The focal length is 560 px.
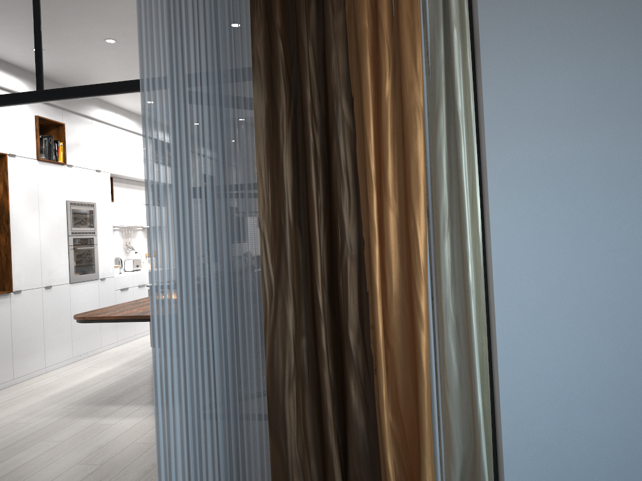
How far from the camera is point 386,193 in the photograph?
2.07m

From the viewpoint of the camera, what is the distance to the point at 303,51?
2081mm

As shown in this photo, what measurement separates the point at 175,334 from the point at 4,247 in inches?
172

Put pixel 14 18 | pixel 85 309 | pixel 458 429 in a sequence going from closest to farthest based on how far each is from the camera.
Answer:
pixel 458 429, pixel 14 18, pixel 85 309

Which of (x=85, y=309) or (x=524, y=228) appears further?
(x=85, y=309)

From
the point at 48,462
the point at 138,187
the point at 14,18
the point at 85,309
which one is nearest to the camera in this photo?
the point at 14,18

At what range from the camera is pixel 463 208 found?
6.53 feet

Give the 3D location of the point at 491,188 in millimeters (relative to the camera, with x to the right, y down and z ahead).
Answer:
(643, -143, 2098)

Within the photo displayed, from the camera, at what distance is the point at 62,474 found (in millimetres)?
3390

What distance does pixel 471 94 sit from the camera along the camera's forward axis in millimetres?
2057

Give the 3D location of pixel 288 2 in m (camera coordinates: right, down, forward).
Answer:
(-0.13, -0.86, 2.15)

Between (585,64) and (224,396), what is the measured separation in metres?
1.87

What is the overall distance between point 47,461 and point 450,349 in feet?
9.65

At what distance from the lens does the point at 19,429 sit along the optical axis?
4.27 meters

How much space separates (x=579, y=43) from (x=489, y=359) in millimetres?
1275

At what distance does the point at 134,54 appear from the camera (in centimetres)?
262

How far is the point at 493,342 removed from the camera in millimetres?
2194

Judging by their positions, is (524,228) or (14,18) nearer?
(524,228)

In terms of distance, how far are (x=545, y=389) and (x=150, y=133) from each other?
186cm

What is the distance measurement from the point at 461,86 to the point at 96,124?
6464 millimetres

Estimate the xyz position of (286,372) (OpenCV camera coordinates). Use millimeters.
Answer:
(-127, 535, 2029)

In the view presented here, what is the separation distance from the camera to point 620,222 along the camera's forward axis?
202cm

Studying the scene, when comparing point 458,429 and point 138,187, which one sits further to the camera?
point 138,187
